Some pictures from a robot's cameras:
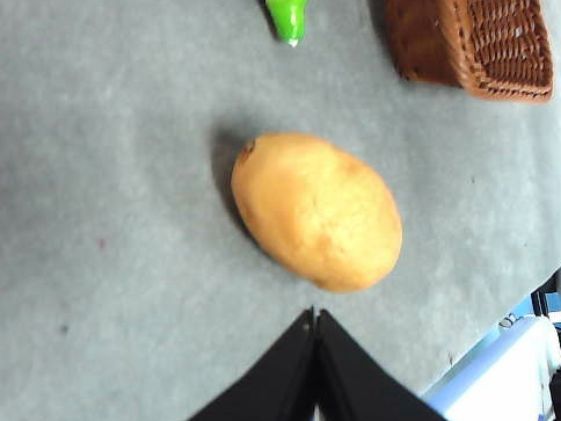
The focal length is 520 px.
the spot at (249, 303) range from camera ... 0.250 m
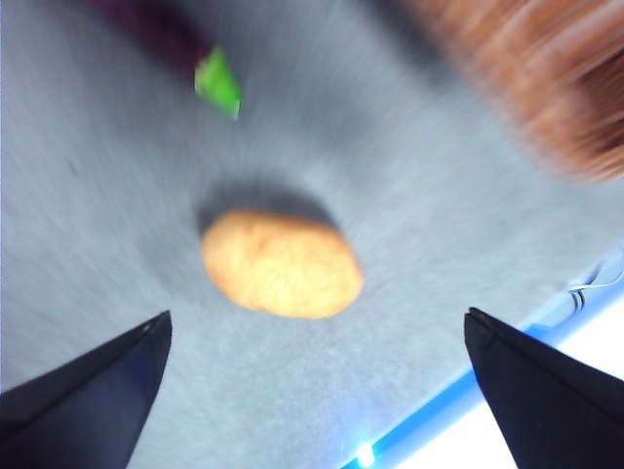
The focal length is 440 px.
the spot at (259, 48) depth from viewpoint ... 0.283 m
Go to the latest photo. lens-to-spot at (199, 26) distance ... 0.277 m
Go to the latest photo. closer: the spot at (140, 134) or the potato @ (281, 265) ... The potato @ (281, 265)
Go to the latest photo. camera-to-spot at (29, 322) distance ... 0.266 m
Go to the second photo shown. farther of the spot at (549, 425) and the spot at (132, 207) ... The spot at (132, 207)
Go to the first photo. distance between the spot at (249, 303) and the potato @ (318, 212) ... 0.060 m
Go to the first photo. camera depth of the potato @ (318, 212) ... 0.220 m
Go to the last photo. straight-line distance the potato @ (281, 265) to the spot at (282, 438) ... 0.132 m
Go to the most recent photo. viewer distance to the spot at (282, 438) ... 0.291 m
